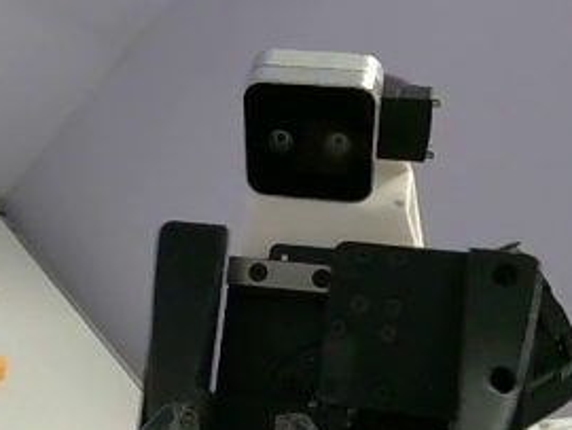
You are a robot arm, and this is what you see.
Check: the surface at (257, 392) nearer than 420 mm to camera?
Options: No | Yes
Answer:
Yes
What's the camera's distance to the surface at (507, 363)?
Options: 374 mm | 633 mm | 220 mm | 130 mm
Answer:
220 mm
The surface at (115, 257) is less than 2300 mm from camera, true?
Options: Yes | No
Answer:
Yes
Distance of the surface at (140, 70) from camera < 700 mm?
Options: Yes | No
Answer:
No
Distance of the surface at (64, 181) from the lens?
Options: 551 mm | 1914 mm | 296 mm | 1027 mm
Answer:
1027 mm
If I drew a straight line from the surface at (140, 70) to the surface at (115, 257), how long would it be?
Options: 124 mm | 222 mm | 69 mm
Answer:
222 mm
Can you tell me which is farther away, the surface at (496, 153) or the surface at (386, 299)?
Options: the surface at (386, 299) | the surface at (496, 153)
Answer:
the surface at (496, 153)
